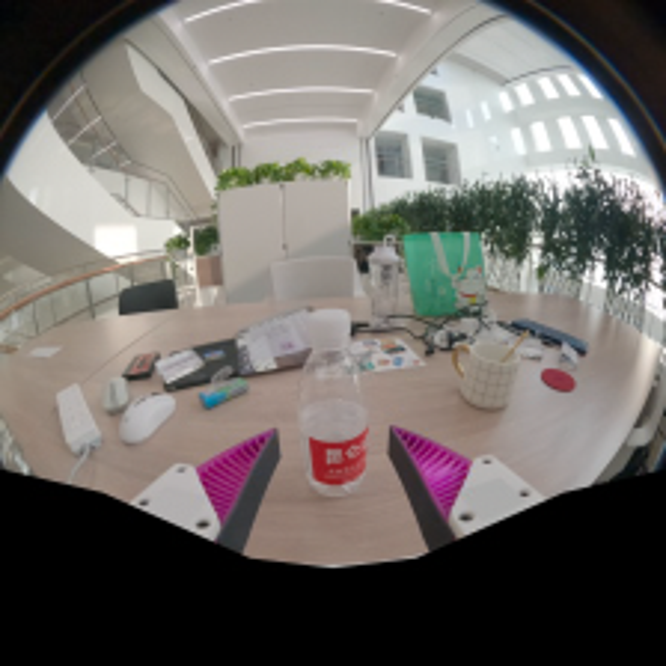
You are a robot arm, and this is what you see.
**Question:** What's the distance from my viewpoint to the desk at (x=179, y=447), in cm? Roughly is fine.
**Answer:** I'd estimate 27 centimetres.

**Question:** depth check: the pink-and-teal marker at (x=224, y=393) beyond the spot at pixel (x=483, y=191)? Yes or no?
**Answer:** No.

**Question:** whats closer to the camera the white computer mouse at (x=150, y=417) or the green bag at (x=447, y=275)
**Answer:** Going with the white computer mouse.

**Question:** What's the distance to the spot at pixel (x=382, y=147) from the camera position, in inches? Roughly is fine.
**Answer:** Looks like 223 inches.

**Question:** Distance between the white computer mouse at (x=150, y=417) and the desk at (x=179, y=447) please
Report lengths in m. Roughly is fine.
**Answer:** About 0.07 metres apart.

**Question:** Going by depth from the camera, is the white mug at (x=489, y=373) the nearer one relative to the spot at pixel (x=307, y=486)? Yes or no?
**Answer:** No.

